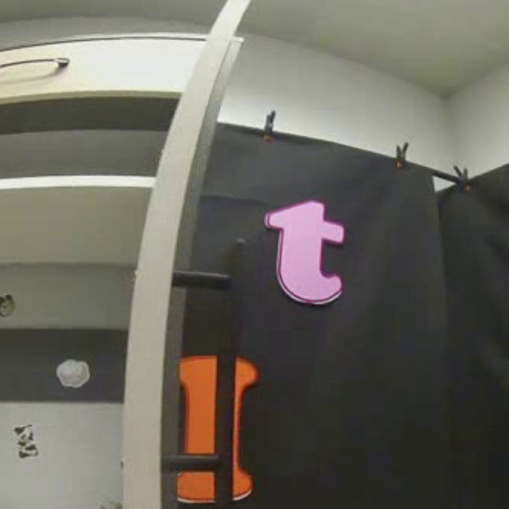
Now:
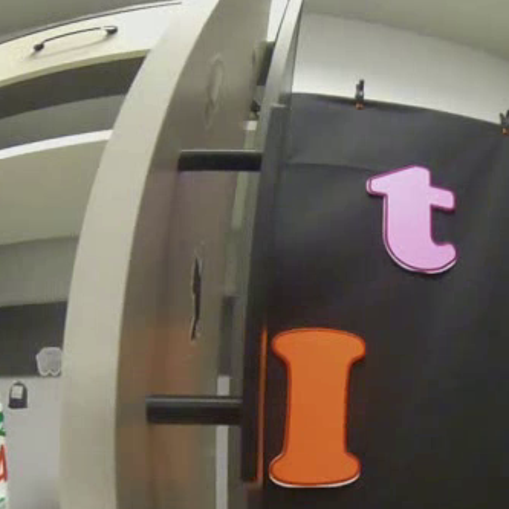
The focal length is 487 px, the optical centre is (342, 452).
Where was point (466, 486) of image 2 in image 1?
[348, 498]
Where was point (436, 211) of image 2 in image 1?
[326, 245]
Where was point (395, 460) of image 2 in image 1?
[284, 477]
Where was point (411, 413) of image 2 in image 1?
[297, 433]
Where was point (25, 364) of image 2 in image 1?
out of view
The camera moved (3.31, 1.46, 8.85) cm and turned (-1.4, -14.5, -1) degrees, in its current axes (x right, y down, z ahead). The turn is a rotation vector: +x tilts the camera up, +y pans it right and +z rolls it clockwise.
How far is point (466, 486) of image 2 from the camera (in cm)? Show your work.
In image 1: (348, 498)
Lens distortion: too large to triangulate
Depth ~ 93.5 cm
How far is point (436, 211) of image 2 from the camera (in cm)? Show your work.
In image 1: (326, 245)
Lens distortion: too large to triangulate
Depth ~ 92.7 cm
